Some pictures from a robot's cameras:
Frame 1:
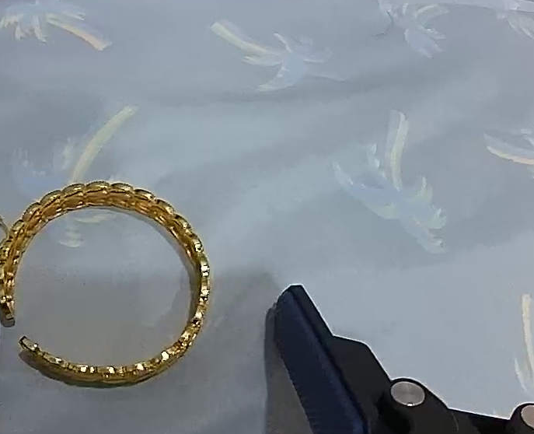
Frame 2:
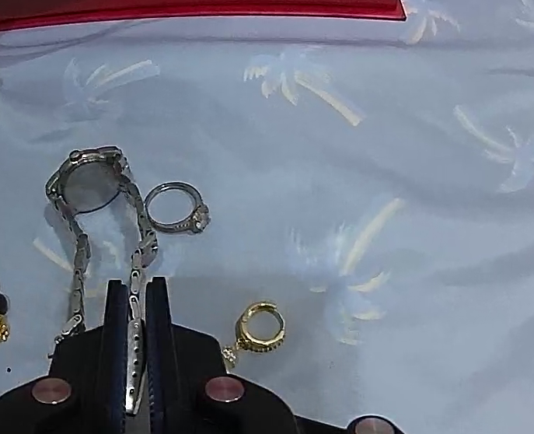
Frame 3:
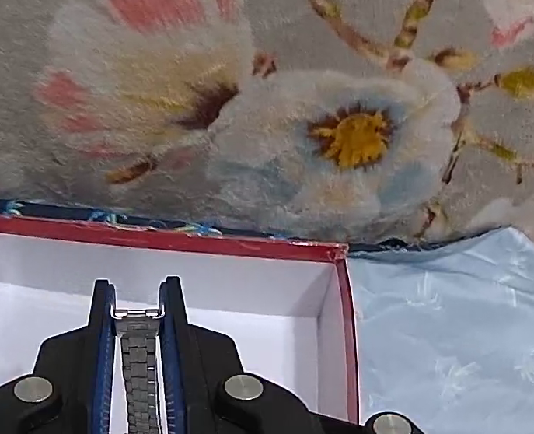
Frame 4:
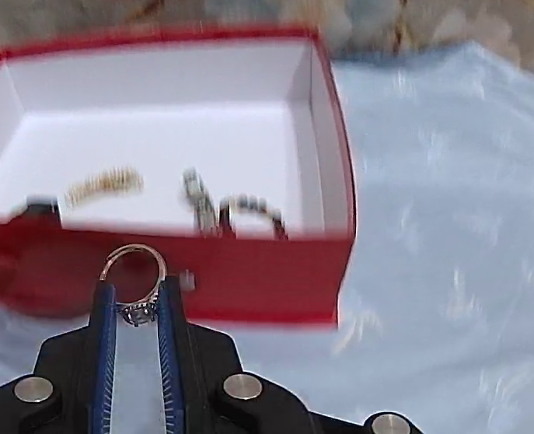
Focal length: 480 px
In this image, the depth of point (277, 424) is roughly 75 millimetres.
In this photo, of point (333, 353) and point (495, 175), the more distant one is point (495, 175).
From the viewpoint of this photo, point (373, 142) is 457 millimetres away.
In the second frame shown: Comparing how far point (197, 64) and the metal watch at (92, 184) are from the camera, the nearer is the metal watch at (92, 184).
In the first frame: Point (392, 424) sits 79 millimetres from the camera.
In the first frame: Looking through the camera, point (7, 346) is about 109 millimetres away.
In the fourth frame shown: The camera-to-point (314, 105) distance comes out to 445 millimetres.
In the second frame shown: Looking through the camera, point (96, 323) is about 143 millimetres away.
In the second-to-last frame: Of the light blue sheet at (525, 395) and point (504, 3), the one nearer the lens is point (504, 3).
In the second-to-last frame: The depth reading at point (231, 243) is 349 millimetres.
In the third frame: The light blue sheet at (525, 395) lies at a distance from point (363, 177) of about 252 millimetres.
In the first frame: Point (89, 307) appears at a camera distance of 120 millimetres.
